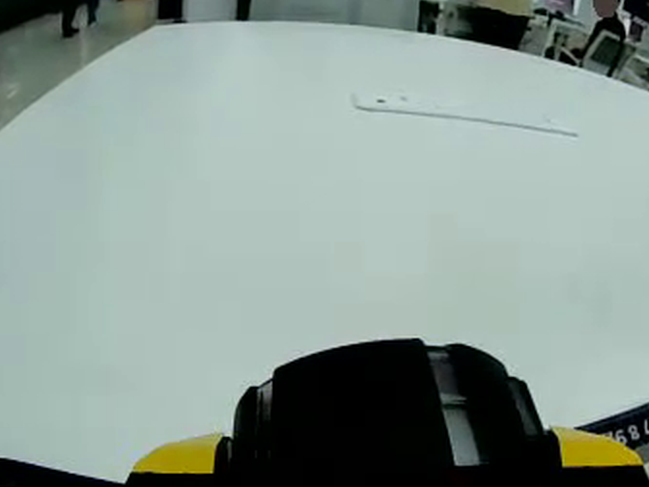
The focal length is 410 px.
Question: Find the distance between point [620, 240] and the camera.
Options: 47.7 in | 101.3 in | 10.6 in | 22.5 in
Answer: 10.6 in

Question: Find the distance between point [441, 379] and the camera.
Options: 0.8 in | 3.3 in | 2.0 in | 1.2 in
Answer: 3.3 in

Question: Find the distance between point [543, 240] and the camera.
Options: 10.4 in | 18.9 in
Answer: 10.4 in

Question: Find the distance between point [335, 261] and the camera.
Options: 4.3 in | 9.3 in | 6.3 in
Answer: 9.3 in

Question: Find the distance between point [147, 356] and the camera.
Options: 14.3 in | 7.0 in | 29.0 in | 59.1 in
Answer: 7.0 in

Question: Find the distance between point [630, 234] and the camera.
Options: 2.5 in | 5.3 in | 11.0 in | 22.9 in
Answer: 11.0 in

